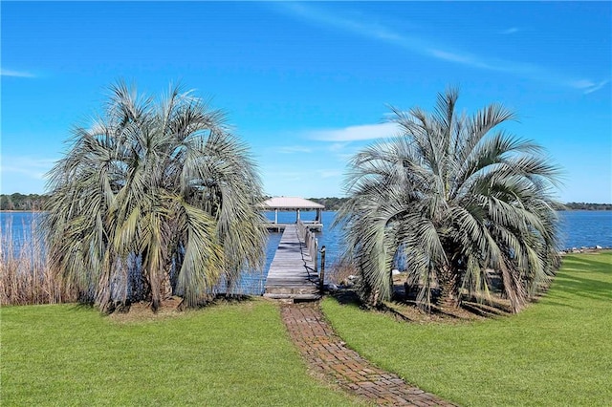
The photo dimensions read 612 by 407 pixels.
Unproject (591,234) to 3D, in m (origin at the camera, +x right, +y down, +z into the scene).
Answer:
(25.63, 2.79, 40.91)

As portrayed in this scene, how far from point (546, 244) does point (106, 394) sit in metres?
7.29

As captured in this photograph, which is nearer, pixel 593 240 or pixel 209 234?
pixel 209 234

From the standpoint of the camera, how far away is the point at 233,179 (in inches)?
328

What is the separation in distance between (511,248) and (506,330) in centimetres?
143

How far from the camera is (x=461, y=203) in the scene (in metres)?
8.06

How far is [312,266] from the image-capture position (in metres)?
14.8

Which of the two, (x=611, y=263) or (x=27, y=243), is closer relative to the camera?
(x=27, y=243)

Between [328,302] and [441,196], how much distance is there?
10.9 feet

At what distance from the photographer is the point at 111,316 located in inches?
306

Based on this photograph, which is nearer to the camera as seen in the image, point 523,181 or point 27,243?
point 523,181

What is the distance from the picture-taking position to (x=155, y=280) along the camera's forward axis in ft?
25.6

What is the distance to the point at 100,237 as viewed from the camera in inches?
293

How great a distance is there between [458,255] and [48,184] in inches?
292

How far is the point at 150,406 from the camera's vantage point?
13.7 feet

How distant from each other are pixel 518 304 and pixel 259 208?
4966 mm

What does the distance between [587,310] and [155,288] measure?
7624mm

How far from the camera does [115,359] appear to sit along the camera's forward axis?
5.58 meters

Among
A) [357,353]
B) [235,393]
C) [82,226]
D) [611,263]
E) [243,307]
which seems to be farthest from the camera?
[611,263]

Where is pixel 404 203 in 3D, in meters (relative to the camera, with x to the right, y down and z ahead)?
(1.75, 0.01, 8.16)

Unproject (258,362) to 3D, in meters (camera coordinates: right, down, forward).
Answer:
(-0.58, 1.94, 5.56)

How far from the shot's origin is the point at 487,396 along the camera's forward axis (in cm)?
452

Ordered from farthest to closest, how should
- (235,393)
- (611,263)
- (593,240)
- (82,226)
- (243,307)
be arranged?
(593,240) > (611,263) > (243,307) > (82,226) > (235,393)
